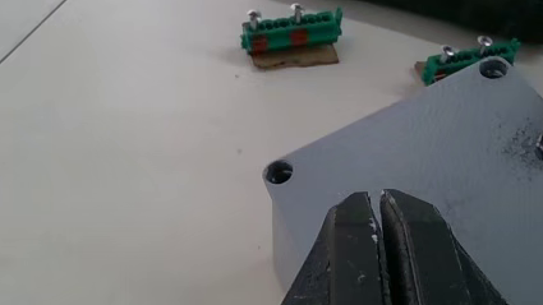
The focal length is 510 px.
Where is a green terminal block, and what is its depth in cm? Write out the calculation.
Pixel: (436, 60)
Opposite edges: (423, 72), (519, 47)
Size in the image = sqrt((519 - 423)^2 + (72 - 47)^2) = 99 px
Real size ≈ 4.6 cm
Depth = focal length * real size / size in the image = 510 * 4.6 / 99 = 23.7 cm
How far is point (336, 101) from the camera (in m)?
0.227
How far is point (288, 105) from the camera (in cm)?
22.2
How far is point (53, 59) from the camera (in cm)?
22.2
